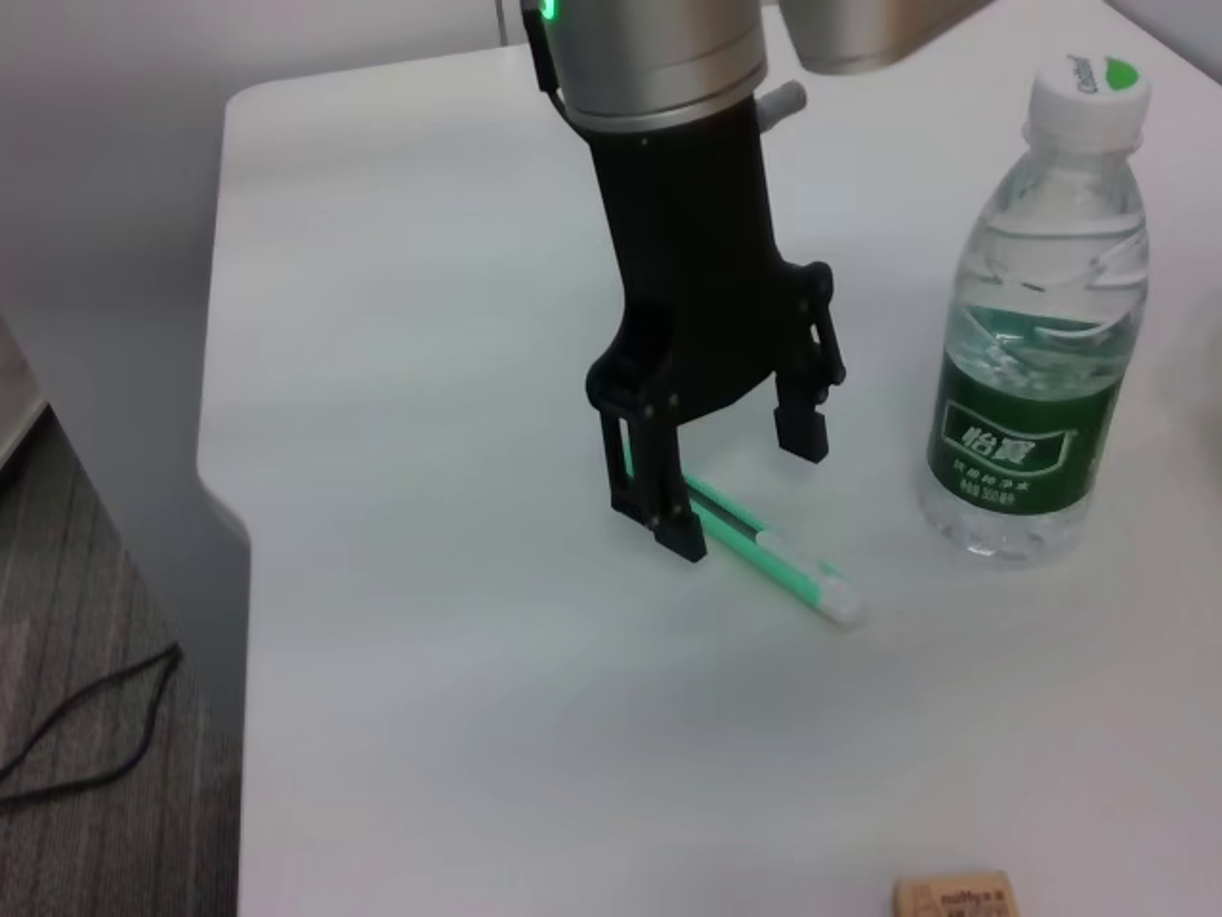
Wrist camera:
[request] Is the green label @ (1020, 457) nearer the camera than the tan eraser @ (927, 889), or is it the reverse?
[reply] the tan eraser
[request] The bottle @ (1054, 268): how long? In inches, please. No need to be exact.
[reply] Estimated 7 in.
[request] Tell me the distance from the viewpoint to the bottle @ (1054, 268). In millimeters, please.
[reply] Roughly 355 mm.
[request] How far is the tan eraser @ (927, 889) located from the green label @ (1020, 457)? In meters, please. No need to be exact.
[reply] The distance is about 0.15 m.
